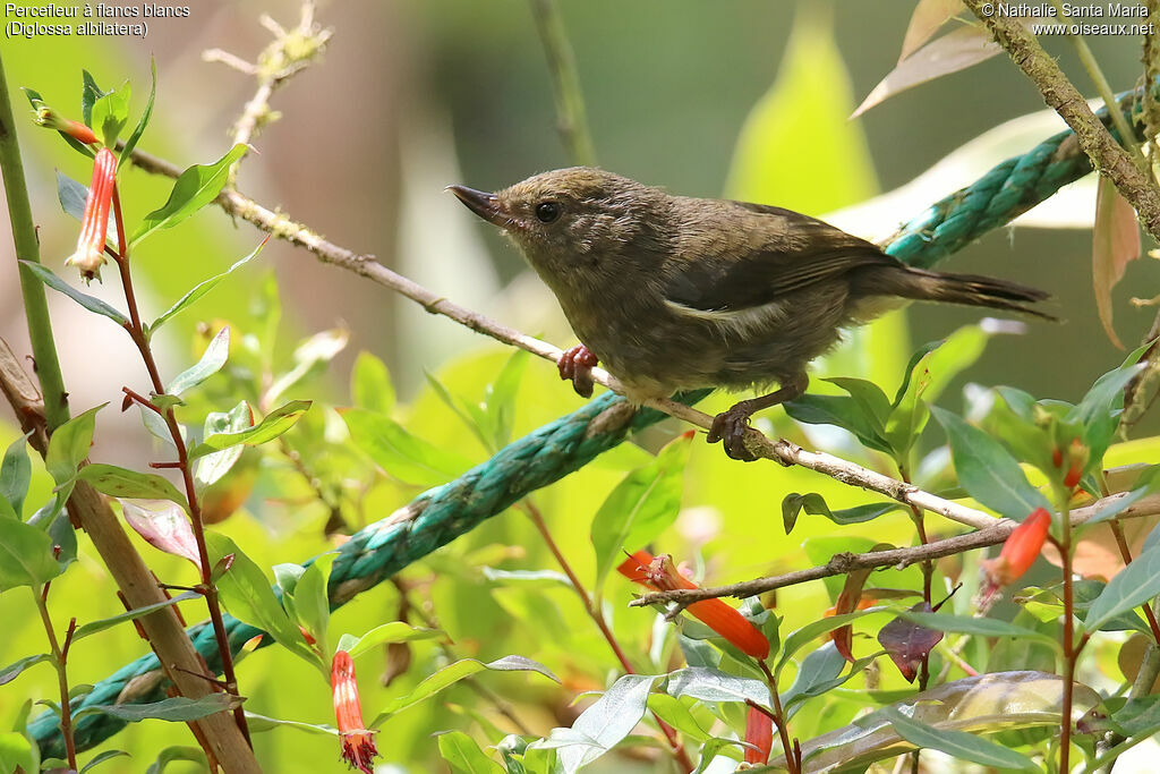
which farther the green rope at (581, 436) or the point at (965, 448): the green rope at (581, 436)
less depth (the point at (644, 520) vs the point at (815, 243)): the point at (644, 520)
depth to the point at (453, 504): 30 cm
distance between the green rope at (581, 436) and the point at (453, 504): 3 cm
